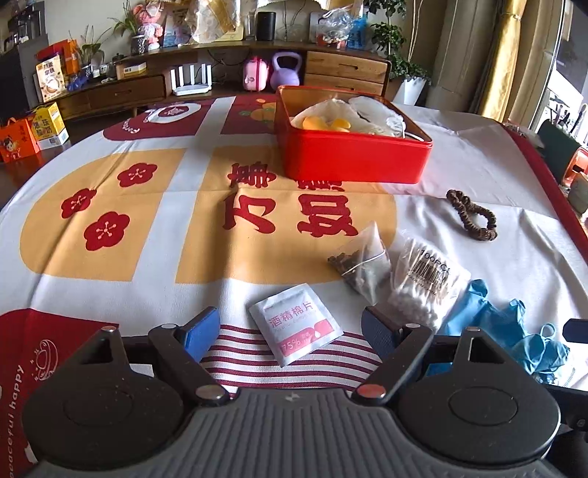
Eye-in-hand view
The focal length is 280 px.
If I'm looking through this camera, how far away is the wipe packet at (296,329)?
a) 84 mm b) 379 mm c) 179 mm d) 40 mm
c
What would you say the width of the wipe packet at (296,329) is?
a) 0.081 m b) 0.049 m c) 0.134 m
b
